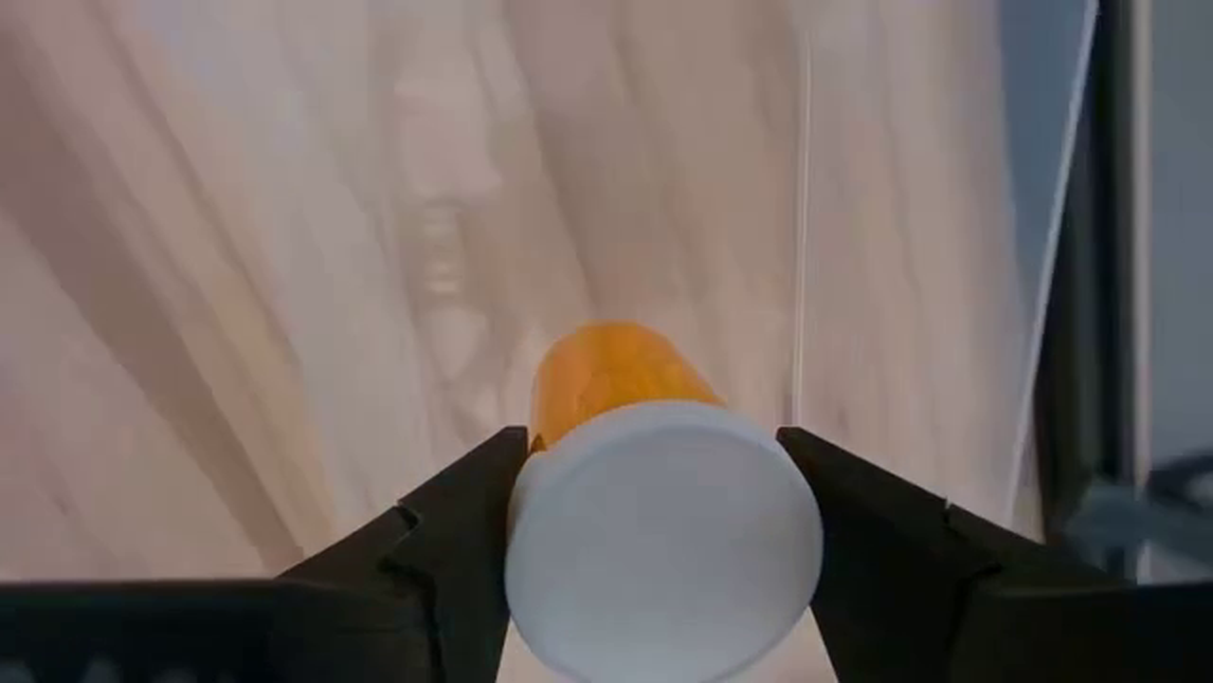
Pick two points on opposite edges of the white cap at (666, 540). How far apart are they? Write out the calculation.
Actual span: about 4.2 cm
Edges: (510, 540), (821, 540)
Span in the image = 821 - 510 = 311 px
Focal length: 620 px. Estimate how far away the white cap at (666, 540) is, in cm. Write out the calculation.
Distance from the camera = focal length * actual span / span in the image = 620 * 4.2 / 311 = 8.4 cm
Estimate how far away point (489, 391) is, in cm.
19.1
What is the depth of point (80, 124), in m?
0.16
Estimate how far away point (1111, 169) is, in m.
0.18
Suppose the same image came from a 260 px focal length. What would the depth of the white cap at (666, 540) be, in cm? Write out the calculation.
Distance from the camera = focal length * actual span / span in the image = 260 * 4.2 / 311 = 3.5 cm
